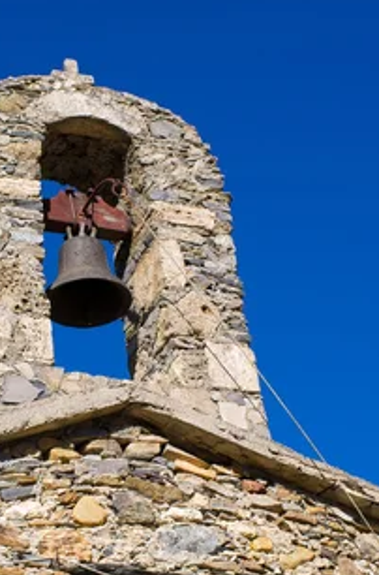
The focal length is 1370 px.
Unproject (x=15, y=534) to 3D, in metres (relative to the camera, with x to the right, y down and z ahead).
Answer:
(-0.70, 1.00, 5.47)

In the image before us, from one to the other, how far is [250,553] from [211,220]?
2205mm

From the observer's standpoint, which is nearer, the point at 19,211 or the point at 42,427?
the point at 42,427

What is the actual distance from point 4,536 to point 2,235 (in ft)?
6.31

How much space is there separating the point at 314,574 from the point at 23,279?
2.05 m

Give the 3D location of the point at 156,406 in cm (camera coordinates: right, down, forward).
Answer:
(-14, 52, 599)

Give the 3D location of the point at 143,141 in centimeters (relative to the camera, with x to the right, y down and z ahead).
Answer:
(-26, -81, 765)

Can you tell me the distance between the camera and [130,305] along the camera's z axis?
7.16 metres

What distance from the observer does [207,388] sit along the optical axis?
6.69m

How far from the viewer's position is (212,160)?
780 cm

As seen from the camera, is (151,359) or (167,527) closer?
(167,527)

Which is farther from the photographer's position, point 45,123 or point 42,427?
point 45,123

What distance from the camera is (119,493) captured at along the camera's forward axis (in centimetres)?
578

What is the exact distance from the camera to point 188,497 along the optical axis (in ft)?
19.4

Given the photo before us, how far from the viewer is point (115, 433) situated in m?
6.01

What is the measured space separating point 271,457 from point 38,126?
240 cm

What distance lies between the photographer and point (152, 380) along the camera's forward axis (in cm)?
684

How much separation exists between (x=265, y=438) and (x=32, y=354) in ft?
3.89

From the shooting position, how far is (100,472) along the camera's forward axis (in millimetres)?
5827

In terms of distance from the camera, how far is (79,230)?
7149mm

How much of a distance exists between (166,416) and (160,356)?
91 cm
